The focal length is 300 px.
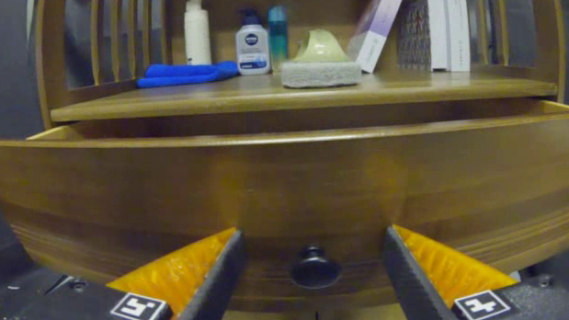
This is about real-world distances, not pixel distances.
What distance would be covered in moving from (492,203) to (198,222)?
0.566ft

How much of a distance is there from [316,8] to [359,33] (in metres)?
0.13

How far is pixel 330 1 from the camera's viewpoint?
1.605ft

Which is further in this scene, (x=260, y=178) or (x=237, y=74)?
(x=237, y=74)

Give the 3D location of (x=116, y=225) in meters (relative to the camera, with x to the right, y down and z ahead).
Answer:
(-0.109, 0.053, 0.165)

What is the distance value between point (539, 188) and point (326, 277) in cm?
15.2

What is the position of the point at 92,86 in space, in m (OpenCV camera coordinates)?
(-0.253, -0.095, 0.313)

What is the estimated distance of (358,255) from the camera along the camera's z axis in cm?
16.1

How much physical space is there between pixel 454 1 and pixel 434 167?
37.8 centimetres

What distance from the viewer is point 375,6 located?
375 mm

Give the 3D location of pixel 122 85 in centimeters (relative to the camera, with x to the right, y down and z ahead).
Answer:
(-24.6, -11.5, 38.2)

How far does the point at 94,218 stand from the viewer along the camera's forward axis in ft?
0.54

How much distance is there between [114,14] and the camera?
331mm

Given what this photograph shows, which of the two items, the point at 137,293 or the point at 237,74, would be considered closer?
the point at 137,293

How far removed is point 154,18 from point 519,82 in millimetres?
625

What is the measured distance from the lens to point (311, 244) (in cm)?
15.9

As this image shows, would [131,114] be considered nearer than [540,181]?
No

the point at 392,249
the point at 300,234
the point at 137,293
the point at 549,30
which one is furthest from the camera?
the point at 549,30

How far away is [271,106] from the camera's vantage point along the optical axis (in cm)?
23.2

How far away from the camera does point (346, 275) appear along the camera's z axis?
169 mm

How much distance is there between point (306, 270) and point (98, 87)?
358mm

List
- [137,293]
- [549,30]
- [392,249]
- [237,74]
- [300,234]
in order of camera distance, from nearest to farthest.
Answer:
[137,293] → [392,249] → [300,234] → [549,30] → [237,74]

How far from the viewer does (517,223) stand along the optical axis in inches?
6.07
